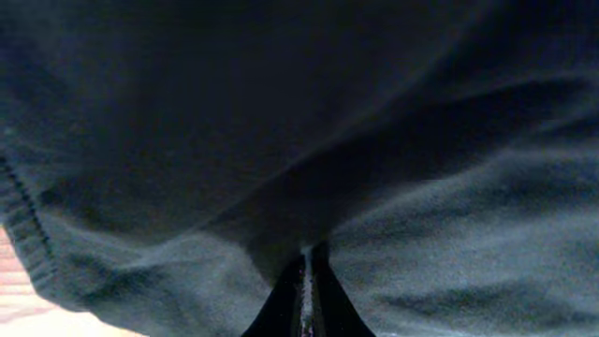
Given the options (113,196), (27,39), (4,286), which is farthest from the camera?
(4,286)

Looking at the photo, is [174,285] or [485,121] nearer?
[485,121]

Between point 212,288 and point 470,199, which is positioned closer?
point 470,199

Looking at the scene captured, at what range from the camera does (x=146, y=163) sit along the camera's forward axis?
3.13 inches

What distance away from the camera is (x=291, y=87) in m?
0.063

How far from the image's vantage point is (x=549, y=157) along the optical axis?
6.8cm

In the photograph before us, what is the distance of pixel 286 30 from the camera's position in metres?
0.056

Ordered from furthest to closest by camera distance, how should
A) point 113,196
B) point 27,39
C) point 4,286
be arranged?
point 4,286
point 113,196
point 27,39

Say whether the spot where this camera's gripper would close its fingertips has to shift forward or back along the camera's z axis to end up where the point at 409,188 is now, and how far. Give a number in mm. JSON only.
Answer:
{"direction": "back", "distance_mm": 20}

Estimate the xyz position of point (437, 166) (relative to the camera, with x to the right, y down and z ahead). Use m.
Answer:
(0.032, -0.001, 0.072)

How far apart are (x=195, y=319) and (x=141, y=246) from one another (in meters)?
0.038

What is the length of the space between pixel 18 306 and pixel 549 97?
0.184 m

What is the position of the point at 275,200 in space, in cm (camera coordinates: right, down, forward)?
(-0.7, 0.9, 8.2)

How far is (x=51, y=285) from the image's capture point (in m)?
0.107

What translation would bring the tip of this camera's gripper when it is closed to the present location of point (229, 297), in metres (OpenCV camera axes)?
(-0.023, 0.009, 0.006)

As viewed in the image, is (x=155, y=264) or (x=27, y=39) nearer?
(x=27, y=39)

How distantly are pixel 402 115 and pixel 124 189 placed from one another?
7.6 centimetres

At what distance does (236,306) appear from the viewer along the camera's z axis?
0.336 ft

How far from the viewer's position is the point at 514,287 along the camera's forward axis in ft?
0.284

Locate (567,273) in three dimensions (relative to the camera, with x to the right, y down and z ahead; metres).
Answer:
(0.073, 0.029, 0.083)

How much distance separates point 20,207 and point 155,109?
0.189 feet

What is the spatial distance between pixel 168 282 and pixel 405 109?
93 millimetres

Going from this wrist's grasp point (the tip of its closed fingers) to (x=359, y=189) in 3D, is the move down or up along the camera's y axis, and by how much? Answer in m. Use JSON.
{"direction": "up", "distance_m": 0.028}

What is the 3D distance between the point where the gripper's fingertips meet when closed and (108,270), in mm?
66

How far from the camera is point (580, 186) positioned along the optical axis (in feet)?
0.230

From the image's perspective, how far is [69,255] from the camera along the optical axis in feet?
0.327
